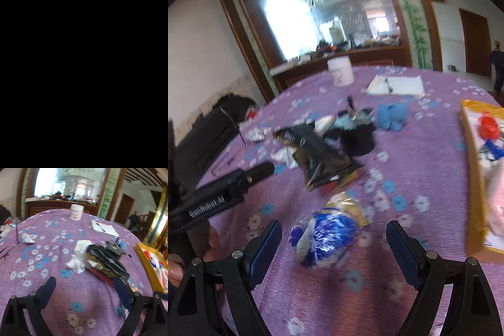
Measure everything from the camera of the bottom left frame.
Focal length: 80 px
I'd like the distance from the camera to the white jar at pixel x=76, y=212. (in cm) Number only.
48.2
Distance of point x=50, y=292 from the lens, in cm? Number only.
8.5
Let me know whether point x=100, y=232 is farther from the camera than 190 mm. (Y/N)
Y.
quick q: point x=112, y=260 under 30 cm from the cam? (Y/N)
Y.
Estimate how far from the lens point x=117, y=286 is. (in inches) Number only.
3.7
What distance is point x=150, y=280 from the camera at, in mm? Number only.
218
